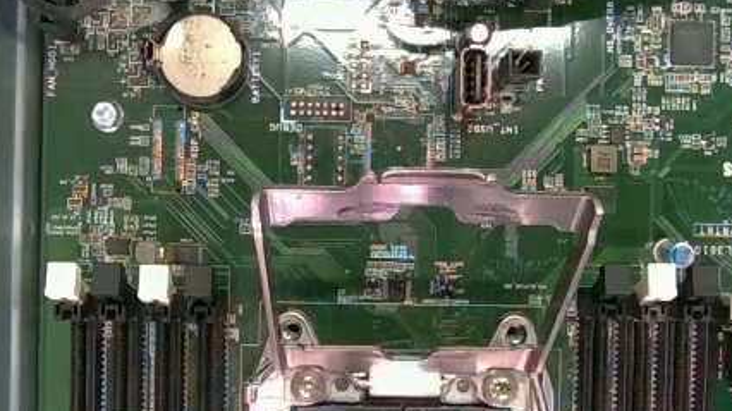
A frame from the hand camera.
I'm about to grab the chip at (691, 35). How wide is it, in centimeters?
1.1 centimeters.
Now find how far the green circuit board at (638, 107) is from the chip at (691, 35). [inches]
0.9 inches.
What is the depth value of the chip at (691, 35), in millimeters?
171 millimeters.
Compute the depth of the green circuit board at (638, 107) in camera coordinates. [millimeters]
172 millimeters.
